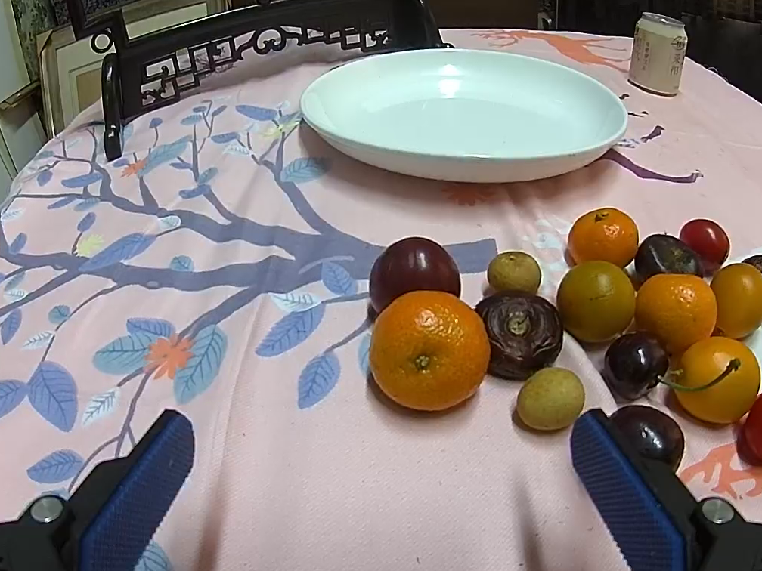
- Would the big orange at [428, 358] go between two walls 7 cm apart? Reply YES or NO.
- YES
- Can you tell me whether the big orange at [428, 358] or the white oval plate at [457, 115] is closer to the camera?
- the big orange
